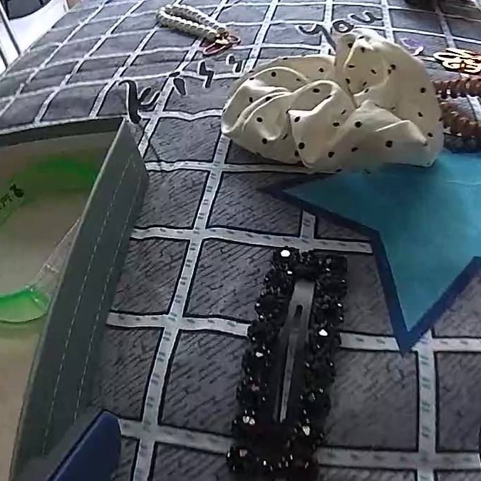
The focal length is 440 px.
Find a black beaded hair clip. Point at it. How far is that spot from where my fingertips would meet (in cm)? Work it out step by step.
Where the fingertips would meet: at (297, 400), depth ≈ 13.1 cm
Black beaded hair clip: at (291, 339), depth ≈ 14.2 cm
Ahead = object depth - fingertip depth = 14.2 - 13.1 = 1.1 cm
Right of the fingertips ≈ -0.2 cm
Down from the fingertips ≈ -1.7 cm
Straight-line distance = sqrt(ahead^2 + right^2 + down^2) = sqrt(1.1^2 + (-0.2)^2 + (-1.7)^2) = 2.0 cm
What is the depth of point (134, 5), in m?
0.316
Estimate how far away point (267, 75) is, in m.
0.192
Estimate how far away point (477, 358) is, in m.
0.139
